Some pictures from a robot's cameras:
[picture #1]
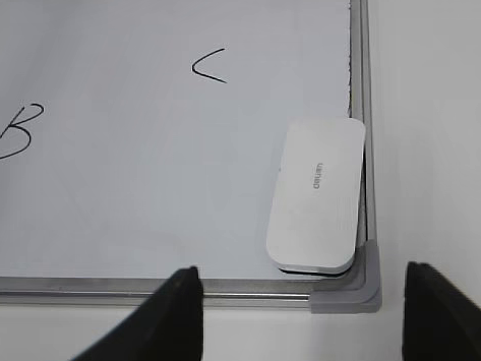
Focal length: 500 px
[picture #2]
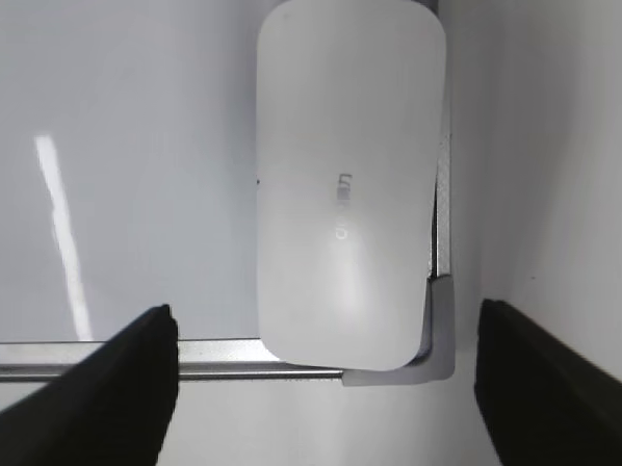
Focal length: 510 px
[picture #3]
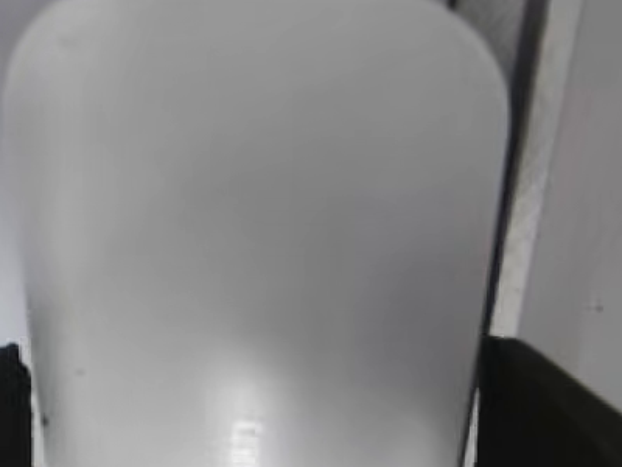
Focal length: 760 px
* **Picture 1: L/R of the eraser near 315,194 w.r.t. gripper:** right
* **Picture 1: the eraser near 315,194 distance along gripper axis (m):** 0.214
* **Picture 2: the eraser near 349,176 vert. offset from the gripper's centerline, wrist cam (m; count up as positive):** +0.017
